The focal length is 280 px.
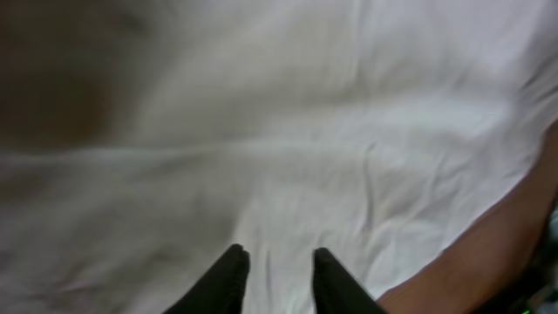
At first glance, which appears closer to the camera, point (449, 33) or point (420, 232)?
point (449, 33)

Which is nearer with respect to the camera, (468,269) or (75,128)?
(75,128)

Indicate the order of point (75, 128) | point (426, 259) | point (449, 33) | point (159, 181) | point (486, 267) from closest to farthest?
point (75, 128), point (159, 181), point (449, 33), point (426, 259), point (486, 267)

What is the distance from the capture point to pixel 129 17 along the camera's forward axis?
4.34 inches

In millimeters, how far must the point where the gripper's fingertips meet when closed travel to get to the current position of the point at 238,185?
72

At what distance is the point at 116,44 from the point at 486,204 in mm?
377

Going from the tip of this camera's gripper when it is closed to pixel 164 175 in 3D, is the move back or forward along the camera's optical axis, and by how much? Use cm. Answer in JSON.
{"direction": "forward", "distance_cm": 4.4}

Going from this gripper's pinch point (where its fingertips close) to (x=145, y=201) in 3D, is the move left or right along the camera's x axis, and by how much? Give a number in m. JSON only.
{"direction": "left", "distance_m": 0.066}

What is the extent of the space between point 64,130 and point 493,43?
28.7cm

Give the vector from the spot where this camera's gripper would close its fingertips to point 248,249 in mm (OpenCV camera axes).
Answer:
(-20, 25, 87)

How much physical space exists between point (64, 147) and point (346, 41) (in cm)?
14.7

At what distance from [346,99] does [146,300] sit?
0.167 meters

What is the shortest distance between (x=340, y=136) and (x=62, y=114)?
0.144 metres

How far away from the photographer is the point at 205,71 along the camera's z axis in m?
0.130

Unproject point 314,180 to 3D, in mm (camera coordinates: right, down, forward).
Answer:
(22, 15, 186)

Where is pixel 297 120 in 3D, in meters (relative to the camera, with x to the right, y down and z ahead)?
(0.010, -0.021, 0.163)

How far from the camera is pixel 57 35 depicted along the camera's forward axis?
102 mm

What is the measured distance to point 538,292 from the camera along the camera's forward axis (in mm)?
462

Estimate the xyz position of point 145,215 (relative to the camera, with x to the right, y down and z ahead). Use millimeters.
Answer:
(-68, 29, 142)

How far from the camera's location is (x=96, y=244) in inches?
5.38

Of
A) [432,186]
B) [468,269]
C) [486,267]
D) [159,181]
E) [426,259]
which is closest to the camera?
[159,181]

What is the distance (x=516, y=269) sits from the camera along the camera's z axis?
18.16 inches

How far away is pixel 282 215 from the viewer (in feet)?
0.603

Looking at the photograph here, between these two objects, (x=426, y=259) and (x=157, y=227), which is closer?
(x=157, y=227)

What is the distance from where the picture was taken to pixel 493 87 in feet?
0.787

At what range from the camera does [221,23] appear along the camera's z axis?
126 millimetres
